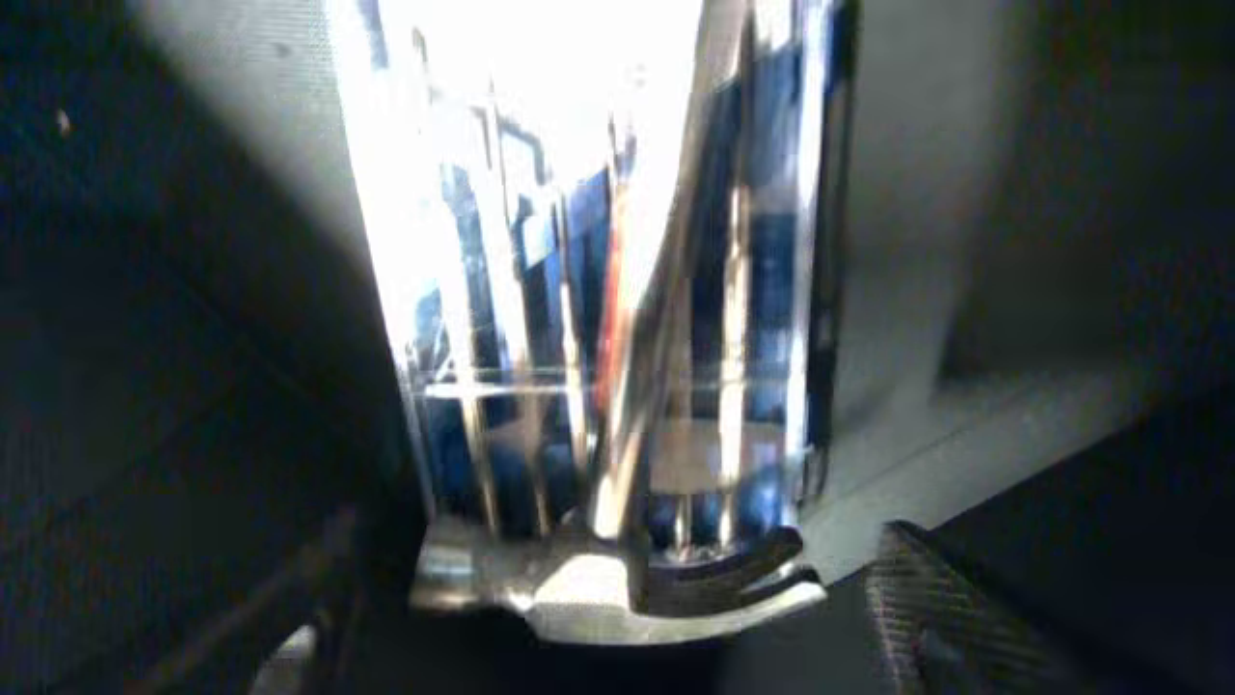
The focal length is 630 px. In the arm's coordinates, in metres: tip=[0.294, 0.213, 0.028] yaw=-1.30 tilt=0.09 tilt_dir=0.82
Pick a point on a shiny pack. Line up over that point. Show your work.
Shiny pack: pixel (577, 290)
Going straight down, the gripper lands at: (615, 517)
Gap right in the picture ≈ -0.007 m
Gap up in the picture ≈ 0.037 m
Picture right, in the arm's axes = (cos(yaw), sin(yaw)) = (cos(-1.30), sin(-1.30)) = (0.267, -0.964)
Picture up, in the arm's axes = (-sin(yaw), cos(yaw)) = (0.964, 0.267)
Move = gap right * picture right + gap up * picture up = -0.007 * (0.267, -0.964) + 0.037 * (0.964, 0.267) = (0.034, 0.017) m
Target = tip + move = (0.294, 0.213) + (0.034, 0.017) = (0.328, 0.230) m
Distance to move = sqrt(0.034^2 + 0.017^2) = 0.038 m
Lined up before moving (within 0.02 m)? 0.038 >= 0.02, so no
